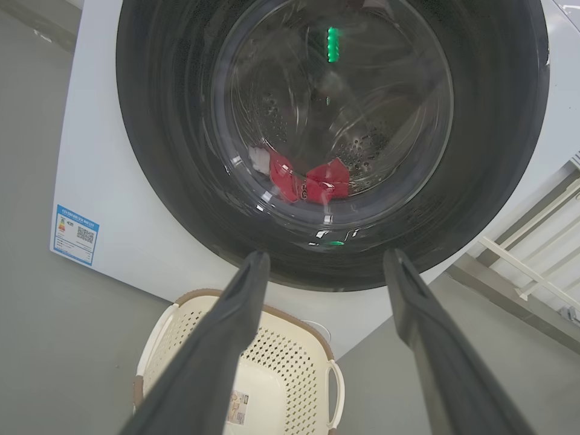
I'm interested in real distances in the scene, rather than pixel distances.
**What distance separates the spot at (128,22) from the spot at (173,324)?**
39.5 centimeters.

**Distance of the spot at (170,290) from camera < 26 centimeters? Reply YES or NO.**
NO.

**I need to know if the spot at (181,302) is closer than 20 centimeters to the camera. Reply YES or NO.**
NO.

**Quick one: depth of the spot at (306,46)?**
37.0 centimeters.

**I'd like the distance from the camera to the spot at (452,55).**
29.1 centimeters.

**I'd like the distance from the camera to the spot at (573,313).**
138.8 centimeters.

